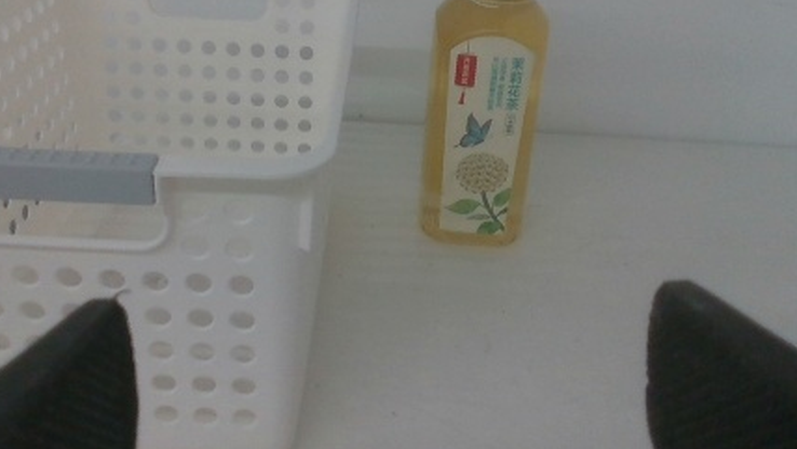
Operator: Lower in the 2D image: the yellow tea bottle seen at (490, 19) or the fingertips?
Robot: the fingertips
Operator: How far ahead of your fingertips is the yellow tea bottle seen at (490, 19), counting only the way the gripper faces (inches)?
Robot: 12.3
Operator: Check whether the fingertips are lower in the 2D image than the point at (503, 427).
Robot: no
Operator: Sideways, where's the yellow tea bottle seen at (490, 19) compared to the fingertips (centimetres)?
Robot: right: 5.9
